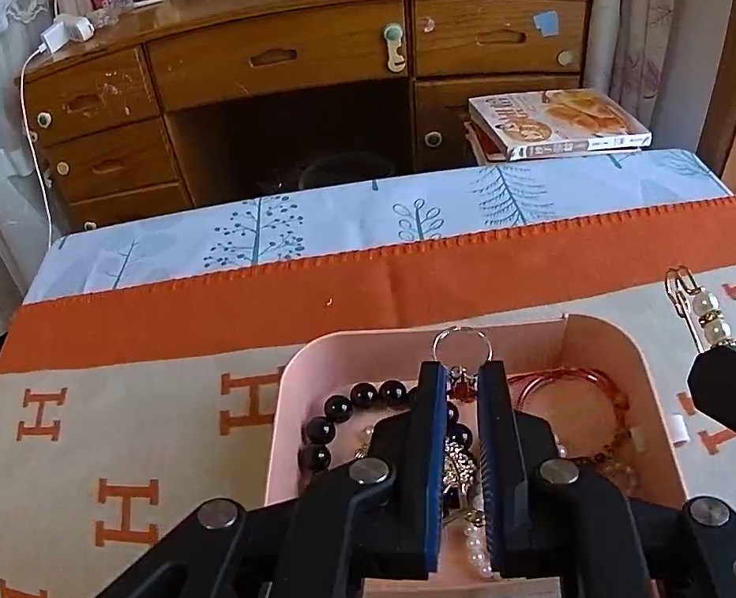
Camera-wise, the spot at pixel (204, 228) or the spot at pixel (362, 325), which is closer? -> the spot at pixel (362, 325)
How much distance separates the camera from the spot at pixel (670, 222)? Roughly is fine. Say it as you would aloud. -> thirty-three centimetres
What's the z-distance of the spot at pixel (309, 310) from the camera? Roughly is fine. Say it as you would aloud. -> thirty-two centimetres
Need depth of the spot at pixel (384, 24) from the camera. Roughly is fine. Say it as you would aloud. -> seventy-five centimetres
Estimate depth: the spot at pixel (407, 257). Roughly is fine. Say it as you would aloud. -> thirty-four centimetres
Any idea how far the spot at pixel (407, 257) is from the spot at pixel (670, 222)? Roughly is fine. Say it as you would aloud. -> twenty-two centimetres
Guess how far the spot at pixel (654, 213) is from the lens. Roughly is fine. Say it as you would aloud. -> thirty-four centimetres
